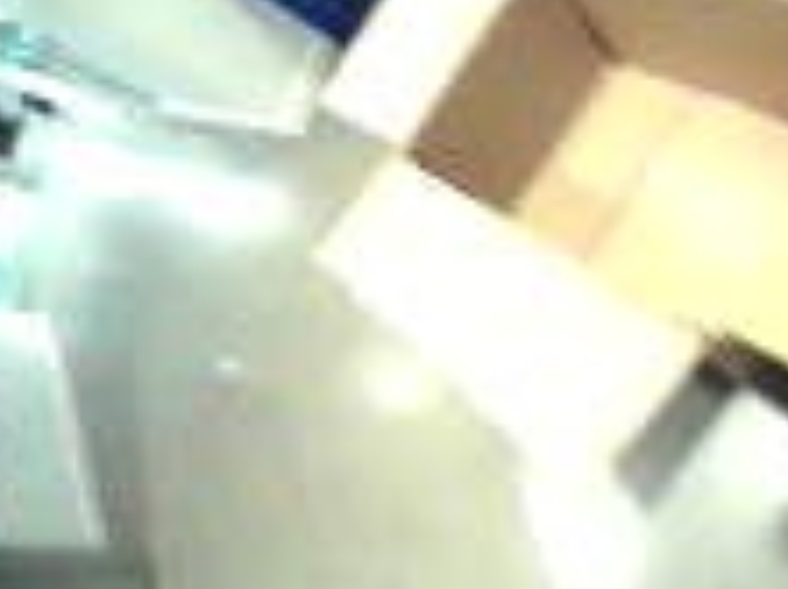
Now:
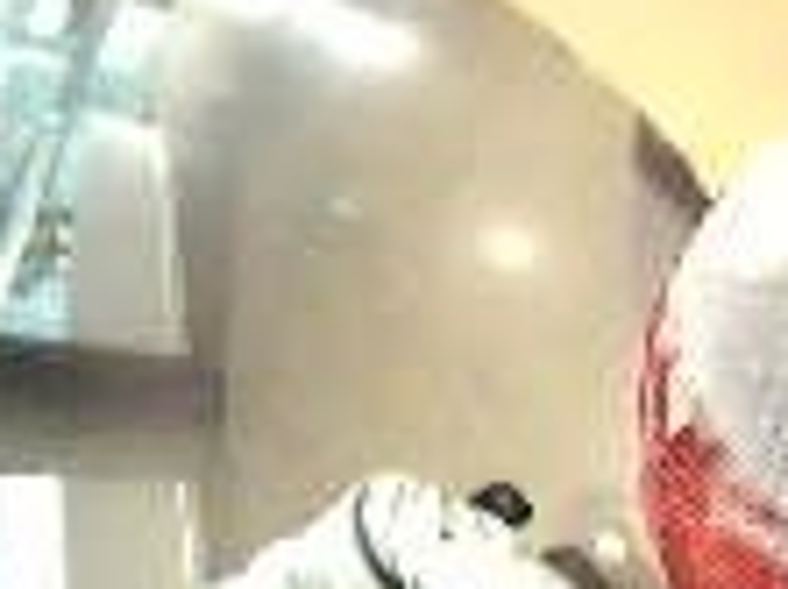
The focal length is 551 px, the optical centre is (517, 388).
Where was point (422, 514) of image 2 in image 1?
out of view
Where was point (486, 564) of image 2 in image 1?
out of view
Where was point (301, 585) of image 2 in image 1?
out of view
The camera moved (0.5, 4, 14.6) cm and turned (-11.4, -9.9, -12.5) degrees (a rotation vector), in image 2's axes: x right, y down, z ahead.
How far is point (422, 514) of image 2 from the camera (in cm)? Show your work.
Match in image 1: out of view, so can't triangulate
Depth ≈ 50.8 cm
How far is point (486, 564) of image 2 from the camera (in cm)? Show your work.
Match in image 1: out of view, so can't triangulate
Depth ≈ 49.0 cm
